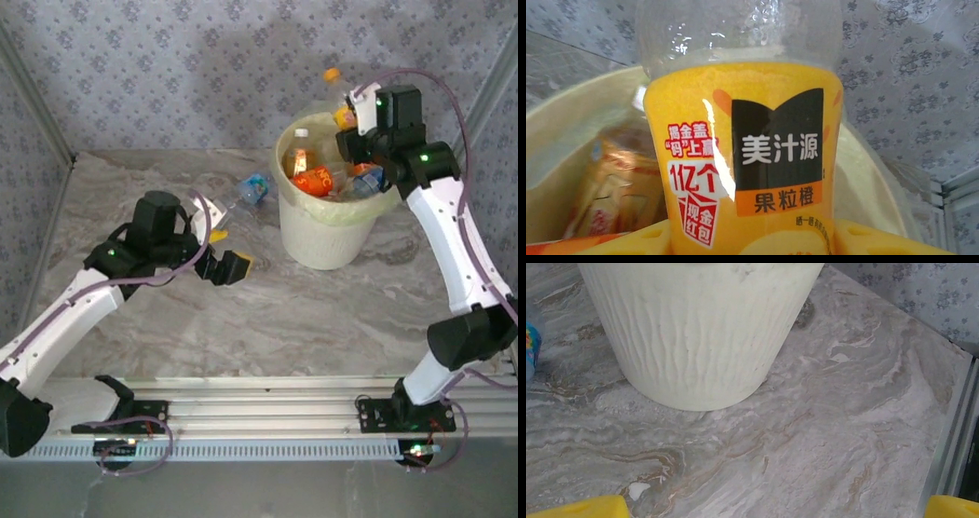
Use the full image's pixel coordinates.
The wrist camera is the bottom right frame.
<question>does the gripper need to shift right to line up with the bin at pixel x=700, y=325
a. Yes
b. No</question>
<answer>b</answer>
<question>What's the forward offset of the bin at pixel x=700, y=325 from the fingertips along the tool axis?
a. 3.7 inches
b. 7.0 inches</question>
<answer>b</answer>
